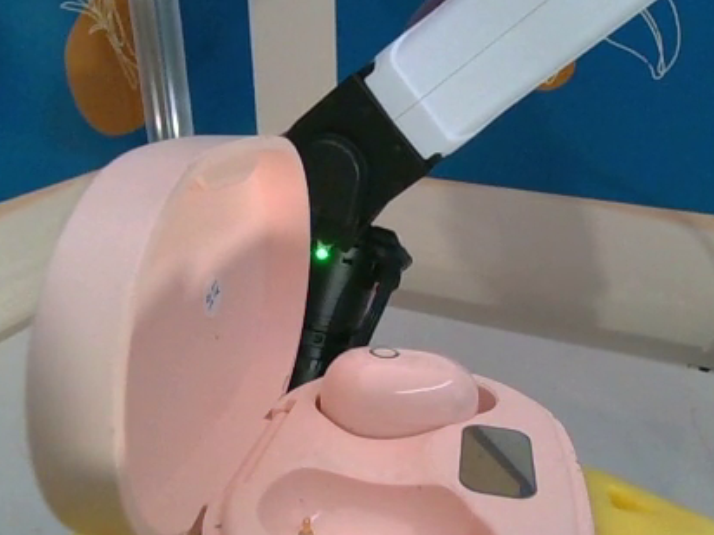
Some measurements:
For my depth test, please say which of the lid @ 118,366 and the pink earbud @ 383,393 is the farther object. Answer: The pink earbud.
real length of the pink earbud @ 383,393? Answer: Approx. 21 mm.
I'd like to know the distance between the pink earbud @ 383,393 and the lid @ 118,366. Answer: Approx. 37 mm.
